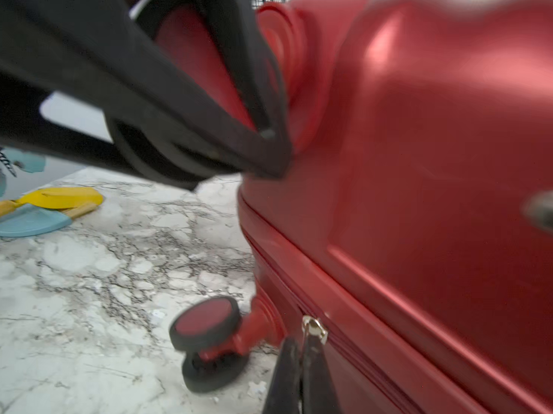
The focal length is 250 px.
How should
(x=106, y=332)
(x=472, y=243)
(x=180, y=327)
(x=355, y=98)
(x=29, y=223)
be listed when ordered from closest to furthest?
(x=472, y=243) < (x=355, y=98) < (x=180, y=327) < (x=106, y=332) < (x=29, y=223)

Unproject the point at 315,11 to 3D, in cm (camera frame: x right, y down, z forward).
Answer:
(1.6, -7.3, 10.1)

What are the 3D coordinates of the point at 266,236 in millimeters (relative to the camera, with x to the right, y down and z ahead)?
(-6, 18, 170)

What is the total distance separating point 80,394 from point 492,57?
309 millimetres

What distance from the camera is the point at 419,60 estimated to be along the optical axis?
78mm

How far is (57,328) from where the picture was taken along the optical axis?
251 millimetres

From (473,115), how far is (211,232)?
1.189 feet

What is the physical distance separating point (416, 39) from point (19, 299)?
0.392 metres

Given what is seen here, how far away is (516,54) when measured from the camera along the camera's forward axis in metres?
0.063

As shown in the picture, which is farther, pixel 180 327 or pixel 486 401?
pixel 180 327

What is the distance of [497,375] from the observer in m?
0.079

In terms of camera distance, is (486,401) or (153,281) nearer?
(486,401)

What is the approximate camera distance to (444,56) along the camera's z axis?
0.074 metres

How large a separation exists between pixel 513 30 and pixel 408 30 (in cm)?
2.8

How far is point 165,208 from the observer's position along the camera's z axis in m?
0.440

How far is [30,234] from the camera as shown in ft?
1.172

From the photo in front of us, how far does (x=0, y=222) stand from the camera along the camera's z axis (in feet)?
1.207

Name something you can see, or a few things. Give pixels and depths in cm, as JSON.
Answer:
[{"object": "zipper track", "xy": [354, 362], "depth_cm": 12.5}]
